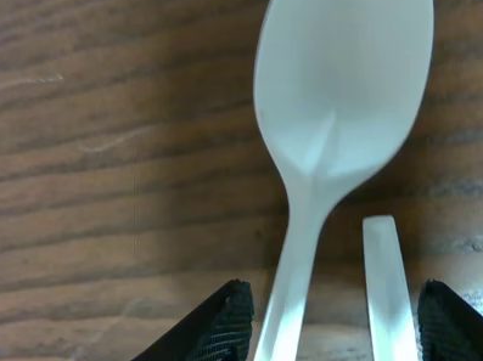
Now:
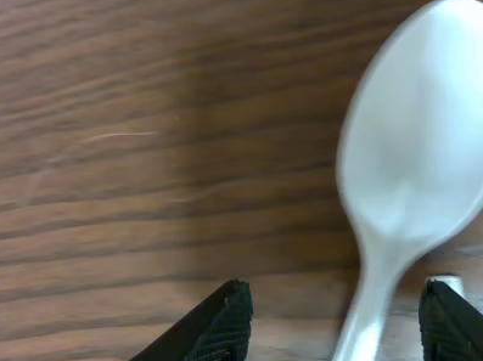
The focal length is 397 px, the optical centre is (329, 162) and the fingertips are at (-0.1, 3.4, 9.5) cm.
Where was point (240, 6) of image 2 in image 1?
out of view
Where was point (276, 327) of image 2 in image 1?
[206, 281]
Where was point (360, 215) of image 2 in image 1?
[280, 156]
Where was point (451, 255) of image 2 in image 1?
[382, 194]
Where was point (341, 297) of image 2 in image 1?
[271, 245]
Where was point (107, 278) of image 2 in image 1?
[28, 237]
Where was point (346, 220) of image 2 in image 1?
[272, 162]
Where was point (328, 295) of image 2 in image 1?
[257, 243]
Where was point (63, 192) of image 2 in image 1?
out of view
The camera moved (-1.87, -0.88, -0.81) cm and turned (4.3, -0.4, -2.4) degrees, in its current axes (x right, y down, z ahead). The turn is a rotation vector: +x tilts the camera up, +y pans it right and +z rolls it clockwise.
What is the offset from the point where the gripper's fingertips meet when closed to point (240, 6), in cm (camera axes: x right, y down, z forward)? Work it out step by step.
In image 1: out of view, so can't triangulate
Estimated depth ≈ 10.7 cm
Right of the camera = (x - centre x) * depth / focal length = (240 - 329) * 10.7 / 397 = -2.4 cm
Down from the camera = (y - centre y) * depth / focal length = (6 - 162) * 10.7 / 397 = -4.2 cm
Offset = (right, down, depth) - fingertips = (-2.4, -4.2, 10.7) - (-0.1, 3.4, 9.5) = (-2.3, -7.6, 1.2) cm
Would closing now pinch that exact spot? no
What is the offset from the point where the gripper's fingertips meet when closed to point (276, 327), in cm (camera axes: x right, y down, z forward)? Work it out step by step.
In image 1: (206, 281)
Lens distortion: small
Corrected for the turn = (206, 281) rotated by (-4.3, 0.4, 2.4) degrees = (200, 309)
Disparity in x = 200 - 276 = -76 px
Pixels from centre = 200 - 329 = -129 px
Depth = (focal length * move right - pixels from centre * move ahead) / disparity = (397 * (-1.87) - (-129) * (-0.81)) / (-76) = (-742.39 - 104.49) / (-76) = -846.88 / (-76) = 11.1 cm
Right of the camera = (x - centre x) * depth / focal length = (276 - 329) * 11.1 / 397 = -1.5 cm
Down from the camera = (y - centre y) * depth / focal length = (327 - 162) * 11.1 / 397 = 4.6 cm
Offset = (right, down, depth) - fingertips = (-1.5, 4.6, 11.1) - (-0.1, 3.4, 9.5) = (-1.4, 1.2, 1.6) cm
Would closing now pinch that exact spot? no
